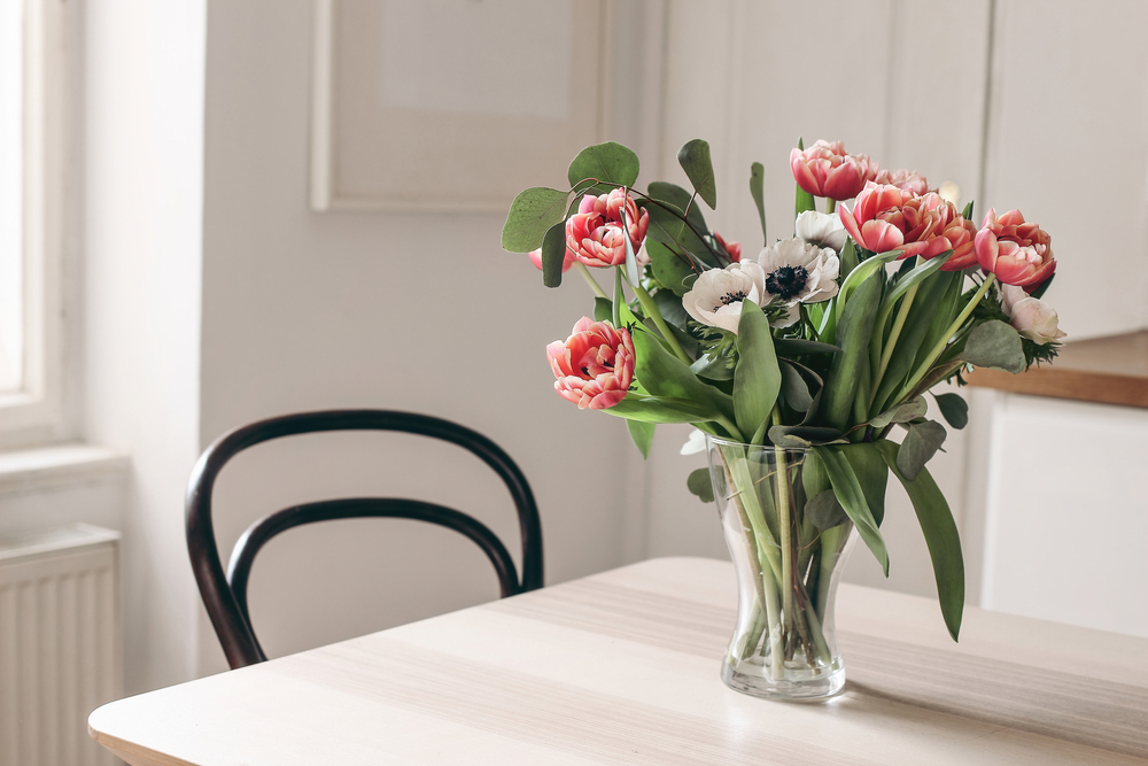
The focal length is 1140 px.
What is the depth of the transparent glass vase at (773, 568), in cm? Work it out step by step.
Edge pixels: (779, 447), (794, 700)
Physical span ≈ 19.1 cm
Apparent span = √((794 - 779)² + (700 - 447)²) = 253 px
Distance from the camera = focal length · physical span / apparent span = 1140 · 19.1 / 253 = 86.1 cm
